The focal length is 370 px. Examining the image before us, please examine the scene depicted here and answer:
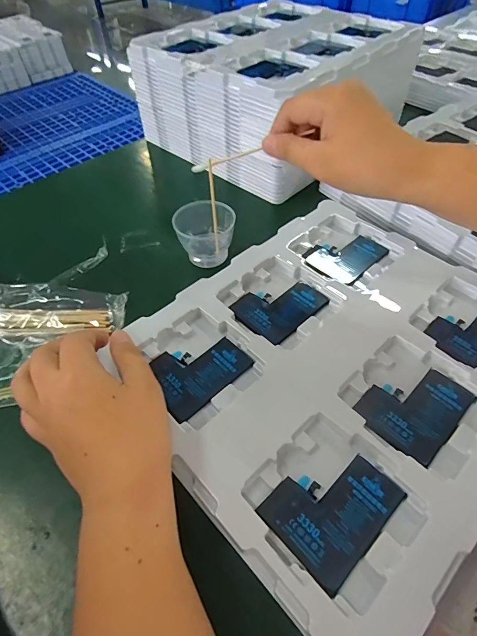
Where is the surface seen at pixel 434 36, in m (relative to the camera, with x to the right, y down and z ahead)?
(0.405, -0.582, 0.758)

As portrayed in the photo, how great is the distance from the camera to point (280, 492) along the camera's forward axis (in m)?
0.240

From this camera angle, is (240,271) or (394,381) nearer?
(394,381)

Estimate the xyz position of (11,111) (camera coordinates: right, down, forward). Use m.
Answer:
(-1.255, -1.139, 2.024)

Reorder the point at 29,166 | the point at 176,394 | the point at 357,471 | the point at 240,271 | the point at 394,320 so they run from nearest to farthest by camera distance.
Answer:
the point at 357,471 → the point at 176,394 → the point at 394,320 → the point at 240,271 → the point at 29,166

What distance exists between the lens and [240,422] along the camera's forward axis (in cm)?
26.6

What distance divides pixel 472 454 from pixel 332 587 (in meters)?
0.128

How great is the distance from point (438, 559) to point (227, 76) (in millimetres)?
480

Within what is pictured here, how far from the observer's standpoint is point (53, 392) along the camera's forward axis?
0.218 metres

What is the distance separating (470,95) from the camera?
599mm

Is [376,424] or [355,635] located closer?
[355,635]

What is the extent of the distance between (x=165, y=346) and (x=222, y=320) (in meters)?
0.054

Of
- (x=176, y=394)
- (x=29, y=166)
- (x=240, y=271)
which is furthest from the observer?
(x=29, y=166)

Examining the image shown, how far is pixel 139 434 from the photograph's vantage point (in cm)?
21.5

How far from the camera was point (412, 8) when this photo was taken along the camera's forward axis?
205.7cm

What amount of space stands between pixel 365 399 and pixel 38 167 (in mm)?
1893

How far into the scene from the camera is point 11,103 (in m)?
2.072

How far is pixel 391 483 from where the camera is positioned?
0.242 meters

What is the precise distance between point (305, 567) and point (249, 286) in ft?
0.761

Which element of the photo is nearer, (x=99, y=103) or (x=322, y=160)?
(x=322, y=160)

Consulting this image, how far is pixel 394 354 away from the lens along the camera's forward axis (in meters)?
0.310

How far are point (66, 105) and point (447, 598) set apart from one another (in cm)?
259.4

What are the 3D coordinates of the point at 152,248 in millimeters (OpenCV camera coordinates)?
(-99, -80, 423)
